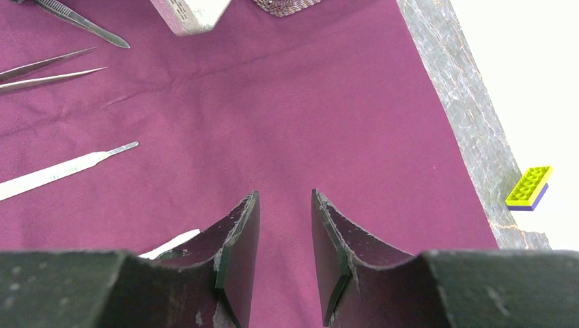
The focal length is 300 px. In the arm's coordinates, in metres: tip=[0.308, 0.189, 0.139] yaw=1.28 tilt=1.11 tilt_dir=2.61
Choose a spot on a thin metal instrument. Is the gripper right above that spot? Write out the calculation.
Thin metal instrument: pixel (49, 174)
Spot straight below the gripper: (222, 205)
Offset right in the image: about -0.127 m
Offset up in the image: about 0.019 m
Image right, in the arm's axes = (cos(yaw), sin(yaw)) = (cos(1.28), sin(1.28)) = (0.287, 0.958)
Image up, in the arm's axes = (-sin(yaw), cos(yaw)) = (-0.958, 0.287)
Move = offset right * image right + offset up * image up = -0.127 * (0.287, 0.958) + 0.019 * (-0.958, 0.287) = (-0.055, -0.116) m
Goal = tip + move = (0.308, 0.189) + (-0.055, -0.116) = (0.253, 0.073) m
Distance to move = sqrt((-0.055)^2 + (-0.116)^2) = 0.128 m
Lined up (within 0.02 m)? 0.128 >= 0.02, so no
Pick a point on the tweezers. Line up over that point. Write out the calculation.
Tweezers: pixel (17, 72)
Spot straight below the gripper: (222, 205)
Offset right in the image: about -0.153 m
Offset up in the image: about 0.091 m
Image right, in the arm's axes = (cos(yaw), sin(yaw)) = (cos(1.28), sin(1.28)) = (0.287, 0.958)
Image up, in the arm's axes = (-sin(yaw), cos(yaw)) = (-0.958, 0.287)
Move = offset right * image right + offset up * image up = -0.153 * (0.287, 0.958) + 0.091 * (-0.958, 0.287) = (-0.131, -0.120) m
Goal = tip + move = (0.308, 0.189) + (-0.131, -0.120) = (0.177, 0.069) m
Distance to move = sqrt((-0.131)^2 + (-0.120)^2) = 0.178 m
Lined up before the move (within 0.02 m)? 0.178 >= 0.02, so no
